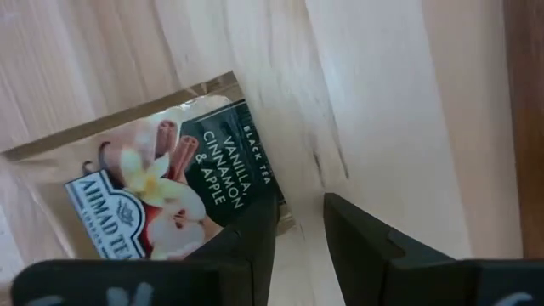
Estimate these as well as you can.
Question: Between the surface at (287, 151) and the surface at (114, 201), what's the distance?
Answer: Roughly 2.3 in in a straight line.

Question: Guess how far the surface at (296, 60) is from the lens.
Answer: About 3.4 in from the camera.

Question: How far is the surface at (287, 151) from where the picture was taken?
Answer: Depth: 3.6 in.

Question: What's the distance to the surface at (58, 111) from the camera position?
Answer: The surface at (58, 111) sits about 3.3 in away.

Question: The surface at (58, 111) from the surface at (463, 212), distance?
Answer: About 5.5 in.

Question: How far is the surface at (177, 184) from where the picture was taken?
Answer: The depth is 3.4 in.

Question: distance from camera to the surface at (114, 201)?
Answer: About 3.4 in from the camera.

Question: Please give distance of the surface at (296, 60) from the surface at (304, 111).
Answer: My estimate is 0.6 in.

